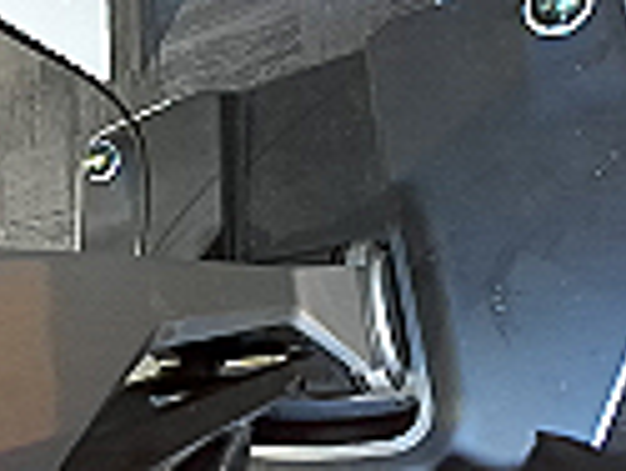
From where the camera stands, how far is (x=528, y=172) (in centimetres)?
38.9

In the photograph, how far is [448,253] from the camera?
400mm

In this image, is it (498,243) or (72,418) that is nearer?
(72,418)

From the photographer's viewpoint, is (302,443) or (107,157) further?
(107,157)

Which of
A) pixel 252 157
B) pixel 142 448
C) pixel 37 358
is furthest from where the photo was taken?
pixel 252 157

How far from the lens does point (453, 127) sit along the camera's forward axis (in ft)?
1.39

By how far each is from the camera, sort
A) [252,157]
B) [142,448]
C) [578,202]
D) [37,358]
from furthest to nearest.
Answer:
[252,157] → [578,202] → [142,448] → [37,358]

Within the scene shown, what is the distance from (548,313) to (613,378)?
0.211 ft

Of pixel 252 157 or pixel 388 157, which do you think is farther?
pixel 252 157

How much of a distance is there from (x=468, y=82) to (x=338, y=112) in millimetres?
155

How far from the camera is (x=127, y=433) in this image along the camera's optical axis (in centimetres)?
14.4

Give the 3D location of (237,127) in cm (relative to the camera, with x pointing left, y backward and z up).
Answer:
(9.7, -56.6, 13.9)

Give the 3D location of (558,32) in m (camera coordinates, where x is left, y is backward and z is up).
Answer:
(-0.224, -0.398, 0.185)

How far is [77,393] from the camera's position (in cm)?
11.7

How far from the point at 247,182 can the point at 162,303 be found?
1.313 ft

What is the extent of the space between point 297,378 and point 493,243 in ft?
0.74

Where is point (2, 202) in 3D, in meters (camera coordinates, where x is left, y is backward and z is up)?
(0.729, -1.023, 0.077)

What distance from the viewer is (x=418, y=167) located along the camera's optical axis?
0.43 meters

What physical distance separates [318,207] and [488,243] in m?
0.19

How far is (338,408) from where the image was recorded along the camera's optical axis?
1.445ft

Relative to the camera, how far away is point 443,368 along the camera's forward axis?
0.38 metres

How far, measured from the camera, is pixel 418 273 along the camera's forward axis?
40.6 cm

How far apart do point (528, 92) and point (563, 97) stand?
0.03 metres
